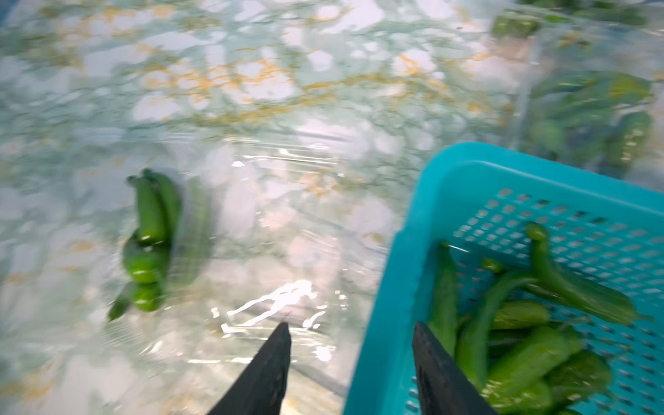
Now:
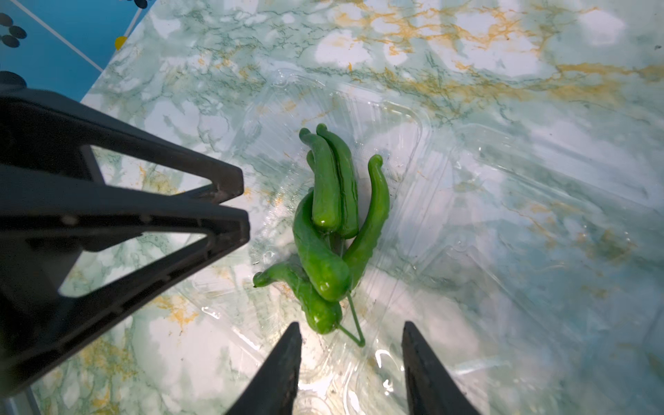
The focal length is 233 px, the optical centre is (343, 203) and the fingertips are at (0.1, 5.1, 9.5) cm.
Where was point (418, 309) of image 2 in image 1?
[249, 272]
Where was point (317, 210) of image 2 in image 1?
[140, 231]
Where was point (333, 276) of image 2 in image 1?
[142, 262]
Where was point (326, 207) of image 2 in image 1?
[147, 226]
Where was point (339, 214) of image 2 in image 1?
[162, 228]
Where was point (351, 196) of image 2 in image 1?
[174, 212]
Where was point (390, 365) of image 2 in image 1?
[237, 320]
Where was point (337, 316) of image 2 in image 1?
[160, 290]
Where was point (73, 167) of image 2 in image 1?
out of view
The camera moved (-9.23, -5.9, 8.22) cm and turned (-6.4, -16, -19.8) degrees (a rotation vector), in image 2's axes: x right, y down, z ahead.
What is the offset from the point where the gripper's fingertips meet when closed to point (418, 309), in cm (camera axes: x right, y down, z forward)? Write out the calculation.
Match in image 1: (249, 272)
Lens distortion: small
With the camera's turn undone = (249, 272) rotated by (6.4, 16, 19.8) degrees = (307, 219)
Shift in x = 307 − 418 = -111 px
Pixels from centre = 307 − 343 = -36 px
Depth = (focal length × move right − pixels from centre × move ahead) ÷ shift = (233 × (-9.23) − (-36) × 8.22) ÷ (-111) = (-2150.59 − (-295.92)) ÷ (-111) = -1854.67 ÷ (-111) = 16.7 cm
Right of the camera ≈ 5.3 cm
Down from the camera ≈ 7.1 cm
Offset = (right, down, depth) − fingertips = (5.3, 7.1, 16.7) − (0.1, 5.1, 9.5) = (5.2, 2.0, 7.2) cm
Between the fingers? no
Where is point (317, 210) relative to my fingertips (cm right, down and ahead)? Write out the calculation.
Match in image 1: (140, 231)
Lens distortion: small
With the camera's turn undone = (140, 231) rotated by (6.4, 16, 19.8) degrees = (238, 154)
Shift in x = 238 − 317 = -79 px
Pixels from centre = 238 − 343 = -105 px
Depth = (focal length × move right − pixels from centre × move ahead) ÷ shift = (233 × (-9.23) − (-105) × 8.22) ÷ (-79) = (-2150.59 − (-863.1)) ÷ (-79) = -1287.49 ÷ (-79) = 16.3 cm
Right of the camera = (x − centre x) × depth ÷ focal length = (317 − 343) × 16.3 ÷ 233 = -1.8 cm
Down from the camera = (y − centre y) × depth ÷ focal length = (210 − 203) × 16.3 ÷ 233 = 0.5 cm
Offset = (right, down, depth) − fingertips = (-1.8, 0.5, 16.3) − (0.1, 5.1, 9.5) = (-1.9, -4.6, 6.8) cm
Between the fingers? no
